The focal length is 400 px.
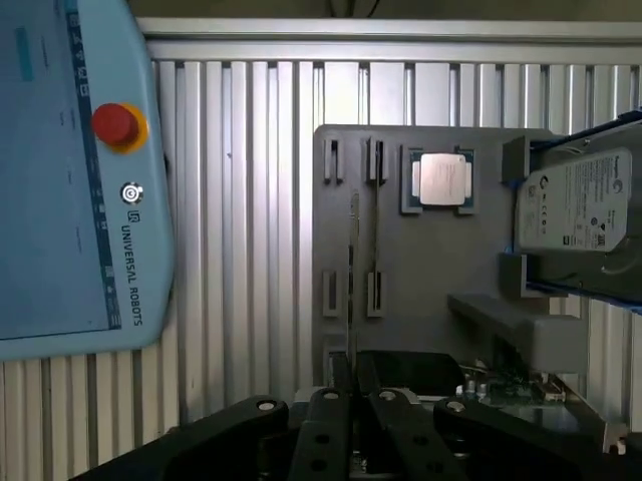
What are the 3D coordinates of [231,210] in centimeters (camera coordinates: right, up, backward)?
(-7.8, 3.0, -34.5)

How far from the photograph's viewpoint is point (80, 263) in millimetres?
310

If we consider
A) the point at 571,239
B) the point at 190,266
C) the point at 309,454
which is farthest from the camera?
the point at 190,266

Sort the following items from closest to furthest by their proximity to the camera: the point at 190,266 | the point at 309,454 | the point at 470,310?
1. the point at 309,454
2. the point at 470,310
3. the point at 190,266

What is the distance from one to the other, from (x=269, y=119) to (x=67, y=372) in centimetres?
28.5

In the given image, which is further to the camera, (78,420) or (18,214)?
(78,420)

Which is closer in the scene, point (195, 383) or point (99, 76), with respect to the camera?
point (99, 76)

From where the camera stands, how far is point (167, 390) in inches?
13.52

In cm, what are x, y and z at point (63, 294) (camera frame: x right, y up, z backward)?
(-20.5, -3.9, -31.2)

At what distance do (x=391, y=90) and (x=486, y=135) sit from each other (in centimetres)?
9.0

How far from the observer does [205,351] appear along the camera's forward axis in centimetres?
34.6

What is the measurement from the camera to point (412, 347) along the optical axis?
339mm

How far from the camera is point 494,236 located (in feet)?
1.110

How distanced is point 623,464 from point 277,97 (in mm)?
334

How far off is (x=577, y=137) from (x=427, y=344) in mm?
192

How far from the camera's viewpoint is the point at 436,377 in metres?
0.276

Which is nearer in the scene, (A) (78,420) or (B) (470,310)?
(B) (470,310)

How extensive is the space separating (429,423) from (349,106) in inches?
11.77

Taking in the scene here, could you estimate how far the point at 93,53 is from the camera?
294 mm

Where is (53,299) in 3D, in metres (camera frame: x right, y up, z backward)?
(-0.213, -0.043, -0.313)

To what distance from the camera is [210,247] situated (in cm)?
34.3

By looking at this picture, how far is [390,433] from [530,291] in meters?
0.262

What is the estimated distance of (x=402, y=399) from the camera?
0.352 feet
